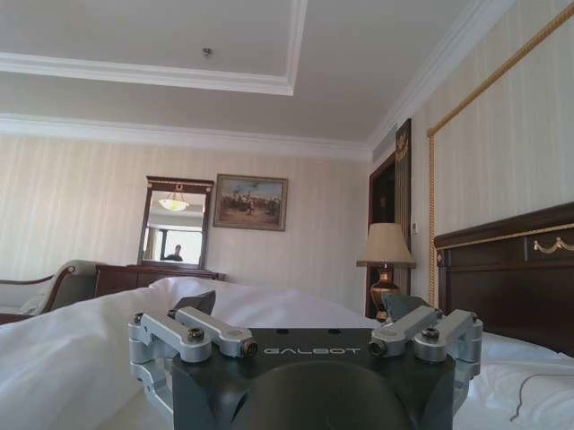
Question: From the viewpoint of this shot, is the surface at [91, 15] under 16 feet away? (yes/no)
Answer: Yes

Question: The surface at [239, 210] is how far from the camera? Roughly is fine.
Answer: 13 feet

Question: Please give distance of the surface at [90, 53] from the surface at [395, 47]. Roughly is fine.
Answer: 8 feet

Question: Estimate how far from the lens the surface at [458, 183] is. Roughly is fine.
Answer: 7 feet

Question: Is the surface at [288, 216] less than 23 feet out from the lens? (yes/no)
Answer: Yes

